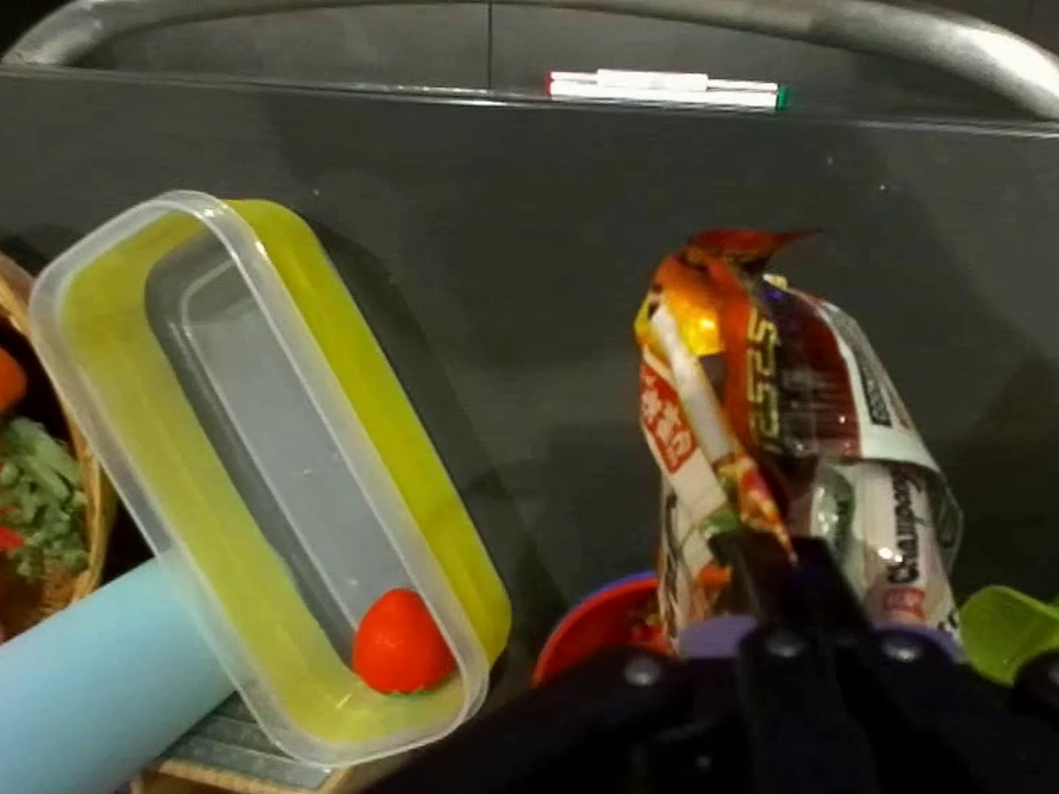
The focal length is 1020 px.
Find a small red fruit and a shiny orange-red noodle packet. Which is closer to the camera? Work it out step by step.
Small red fruit: at (404, 642), depth ≈ 44.1 cm
Shiny orange-red noodle packet: at (750, 387), depth ≈ 17.8 cm
Comparison: 17.8 < 44.1
Closer: shiny orange-red noodle packet
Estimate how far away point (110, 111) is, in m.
0.441
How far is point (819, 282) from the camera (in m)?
0.379
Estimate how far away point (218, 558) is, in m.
0.446
